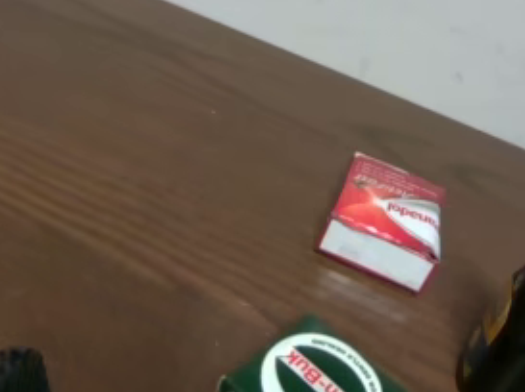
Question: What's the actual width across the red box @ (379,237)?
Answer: 6.5cm

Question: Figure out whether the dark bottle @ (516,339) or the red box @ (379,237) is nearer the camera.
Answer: the dark bottle

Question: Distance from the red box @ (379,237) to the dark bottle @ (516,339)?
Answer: 9.9cm

